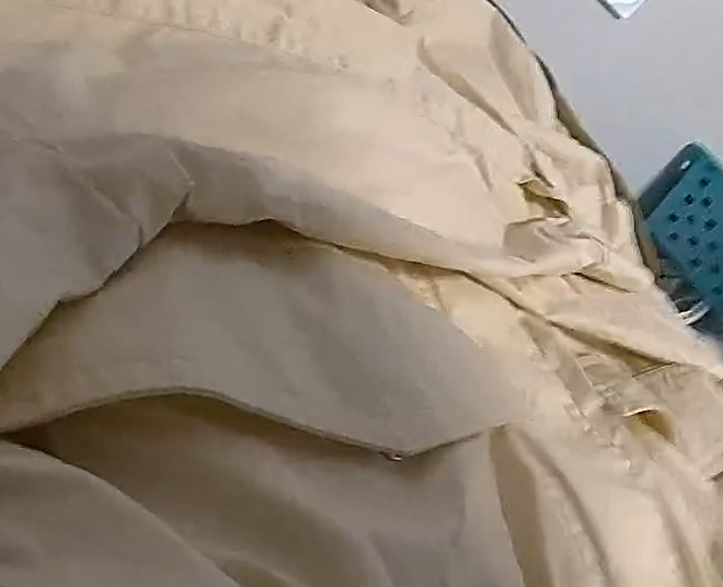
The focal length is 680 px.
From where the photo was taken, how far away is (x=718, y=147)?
3.170 feet

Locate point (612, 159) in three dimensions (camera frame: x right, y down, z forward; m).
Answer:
(0.345, -0.204, 0.882)

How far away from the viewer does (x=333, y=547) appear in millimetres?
93

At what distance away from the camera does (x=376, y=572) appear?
0.094 metres

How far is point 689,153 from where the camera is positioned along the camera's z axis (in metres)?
0.941

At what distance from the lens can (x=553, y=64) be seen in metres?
0.695

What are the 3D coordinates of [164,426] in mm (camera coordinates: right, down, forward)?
(-30, 20, 99)

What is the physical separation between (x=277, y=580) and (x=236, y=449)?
2.2 centimetres

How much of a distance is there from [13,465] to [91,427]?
0.017m

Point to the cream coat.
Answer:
(265, 356)

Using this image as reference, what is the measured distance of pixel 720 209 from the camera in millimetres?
910

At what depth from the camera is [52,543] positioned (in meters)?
0.076

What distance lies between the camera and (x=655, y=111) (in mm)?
831
